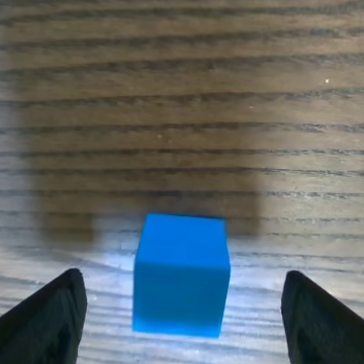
1. Sideways adjustment for the blue cube at pixel 181,273? Give it in centimetres.
0.1 centimeters to the left.
2. In the gripper frame, what's the up/down move from the current aim to the blue cube at pixel 181,273? Give it in centimetres.
1.0 centimeters up.
3. Guess how far the blue cube at pixel 181,273 is from the lens.
1: 3.7 centimeters
2: 5.8 centimeters
3: 9.1 centimeters
4: 2.4 centimeters
3
